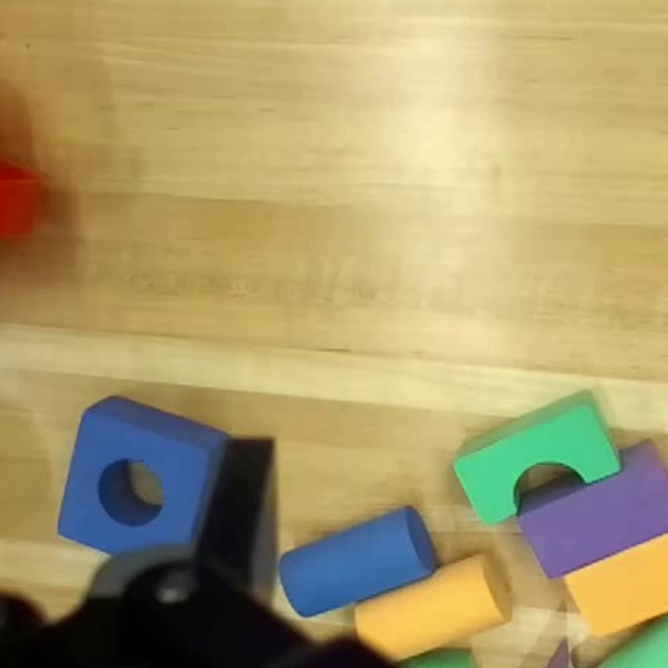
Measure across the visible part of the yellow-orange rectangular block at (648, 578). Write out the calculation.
Physical size ~ 3.5 cm
Endpoints: (635, 547), (663, 613)
Size in the image = sqrt((663 - 635)**2 + (613 - 547)**2) = 72 px
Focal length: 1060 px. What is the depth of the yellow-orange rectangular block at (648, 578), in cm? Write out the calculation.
Depth = focal length * physical size / size in the image = 1060 * 3.5 / 72 = 51.5 cm
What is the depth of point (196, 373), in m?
0.593
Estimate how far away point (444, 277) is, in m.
0.554
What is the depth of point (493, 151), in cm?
53.6
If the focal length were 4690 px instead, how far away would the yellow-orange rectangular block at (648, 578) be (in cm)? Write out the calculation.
Depth = focal length * physical size / size in the image = 4690 * 3.5 / 72 = 228.0 cm
